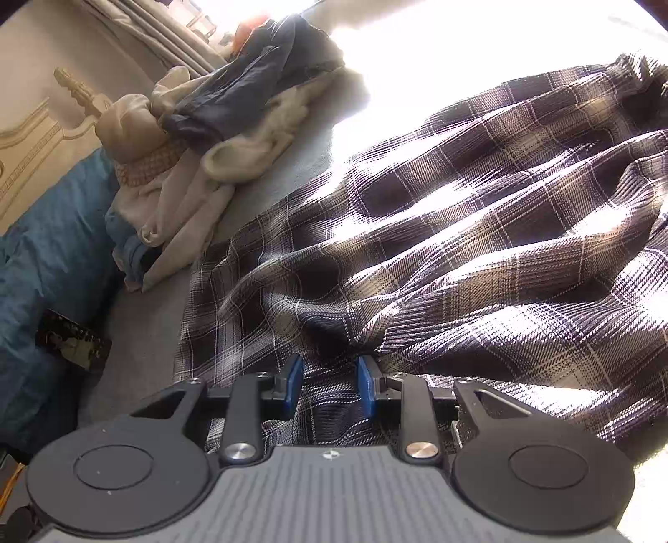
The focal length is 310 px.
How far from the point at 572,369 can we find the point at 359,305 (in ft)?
0.374

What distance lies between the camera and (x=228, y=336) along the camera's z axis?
236 millimetres

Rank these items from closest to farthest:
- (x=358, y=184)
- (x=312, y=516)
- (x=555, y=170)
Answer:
1. (x=312, y=516)
2. (x=555, y=170)
3. (x=358, y=184)

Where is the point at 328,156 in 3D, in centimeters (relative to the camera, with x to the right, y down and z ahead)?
(-0.4, -13.4, 30.2)

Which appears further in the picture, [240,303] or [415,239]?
[240,303]

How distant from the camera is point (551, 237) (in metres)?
0.126

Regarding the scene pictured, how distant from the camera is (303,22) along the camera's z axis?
0.382 m

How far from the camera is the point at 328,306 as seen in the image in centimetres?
18.6

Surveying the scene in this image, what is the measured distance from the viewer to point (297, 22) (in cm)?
37.9

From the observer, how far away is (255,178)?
389 millimetres

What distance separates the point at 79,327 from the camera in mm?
429

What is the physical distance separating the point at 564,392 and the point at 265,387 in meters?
0.107

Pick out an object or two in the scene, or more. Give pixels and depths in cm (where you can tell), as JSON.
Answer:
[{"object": "blue quilt", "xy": [49, 259]}, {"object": "dark plaid shirt", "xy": [460, 234], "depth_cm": 15.4}]

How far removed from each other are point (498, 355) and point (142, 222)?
1.531ft

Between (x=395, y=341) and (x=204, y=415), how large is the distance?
0.312 ft

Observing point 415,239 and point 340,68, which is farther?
point 340,68

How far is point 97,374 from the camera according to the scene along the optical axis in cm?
43.4

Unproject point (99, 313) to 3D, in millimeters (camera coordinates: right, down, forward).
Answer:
(-468, 54, 498)
